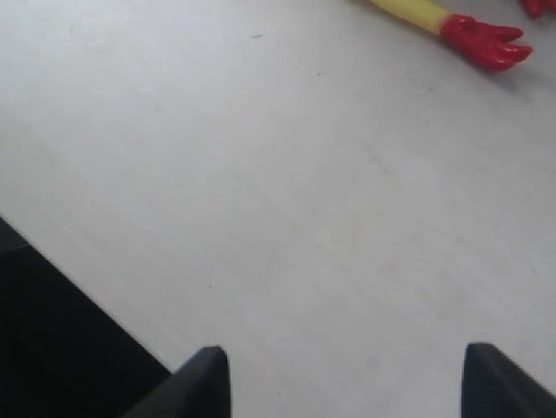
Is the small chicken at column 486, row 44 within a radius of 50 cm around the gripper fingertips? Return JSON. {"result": true}
